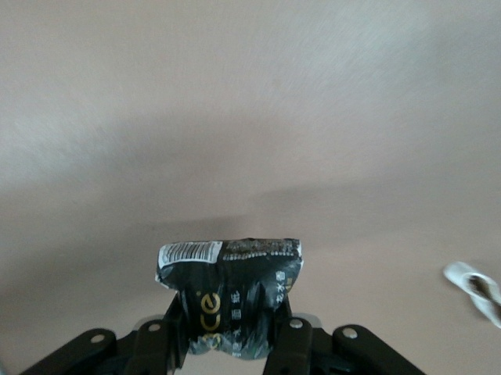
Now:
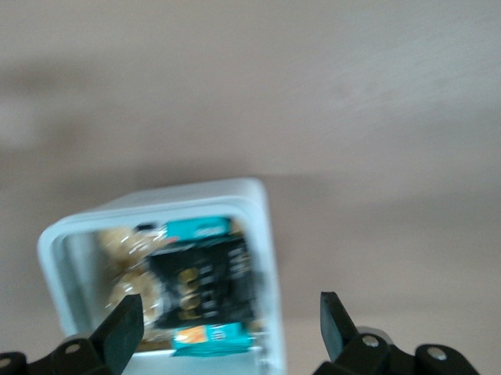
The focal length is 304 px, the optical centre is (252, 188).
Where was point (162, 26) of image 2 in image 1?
out of view
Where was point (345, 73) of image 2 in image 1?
[36, 191]
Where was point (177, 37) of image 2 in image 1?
out of view
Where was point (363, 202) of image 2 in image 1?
[106, 326]
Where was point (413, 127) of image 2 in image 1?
[137, 243]
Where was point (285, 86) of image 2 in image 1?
out of view
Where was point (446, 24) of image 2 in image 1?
[139, 125]
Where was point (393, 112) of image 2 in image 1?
[108, 228]
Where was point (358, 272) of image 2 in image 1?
out of view
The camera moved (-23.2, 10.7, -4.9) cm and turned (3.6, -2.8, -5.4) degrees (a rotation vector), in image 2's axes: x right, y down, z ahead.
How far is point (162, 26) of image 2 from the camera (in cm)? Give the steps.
Same point in image 1: out of view, so can't triangulate
Estimated depth: about 27.1 cm
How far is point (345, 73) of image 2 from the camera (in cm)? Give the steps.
Same point in image 1: (36, 191)
Lens distortion: small
Without the rotation = (36, 191) rotated by (-3.6, 2.8, 5.4) degrees = (57, 191)
Shift in x = 57 - 345 = -288 px
Pixels from centre = 57 - 252 = -195 px
Depth = (focal length * move right - pixels from centre * move ahead) / shift = (304 * (-23.2) - (-195) * (-4.9)) / (-288) = (-7052.8 - 955.5) / (-288) = -8008.3 / (-288) = 27.8 cm
